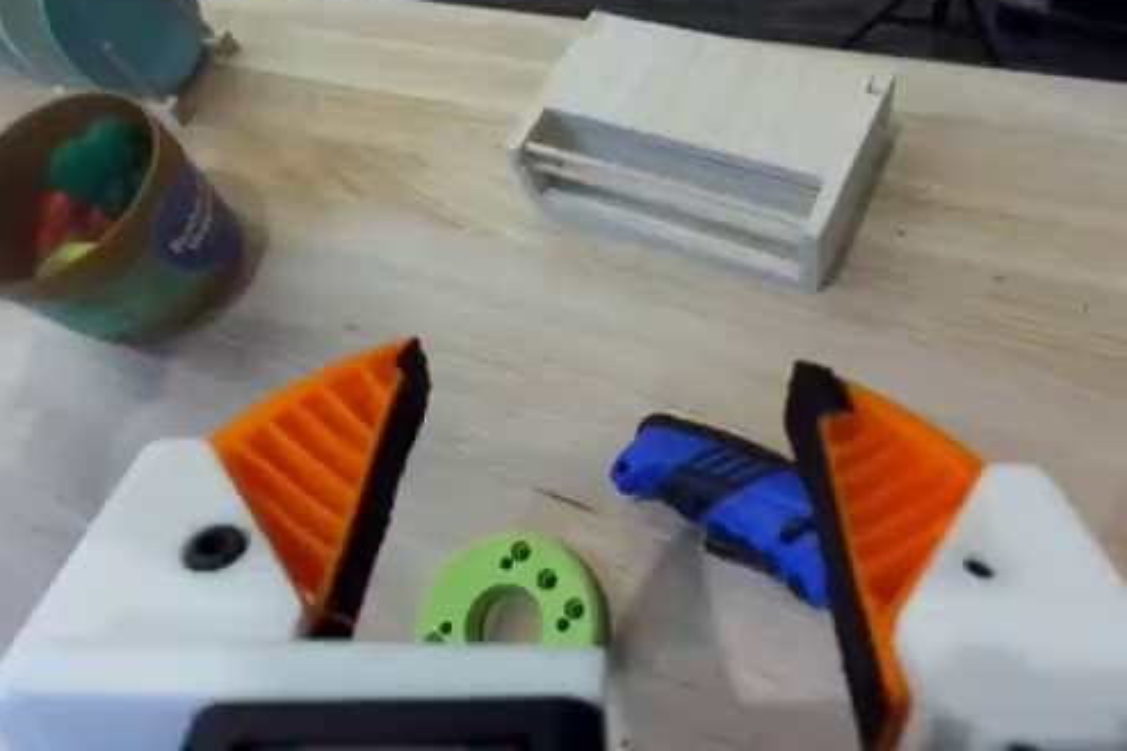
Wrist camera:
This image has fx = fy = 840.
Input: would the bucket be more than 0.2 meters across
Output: No
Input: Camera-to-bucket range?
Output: Roughly 0.475 meters
